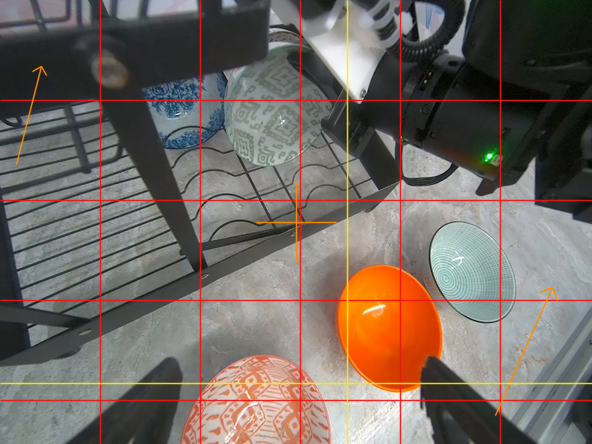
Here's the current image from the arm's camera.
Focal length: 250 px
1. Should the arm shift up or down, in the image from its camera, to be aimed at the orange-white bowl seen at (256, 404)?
Down in the wrist-cam view.
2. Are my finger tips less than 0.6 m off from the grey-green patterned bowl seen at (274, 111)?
Yes
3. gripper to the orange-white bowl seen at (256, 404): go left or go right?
Easy: left.
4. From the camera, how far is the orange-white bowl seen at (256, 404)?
Maybe 0.243 m.
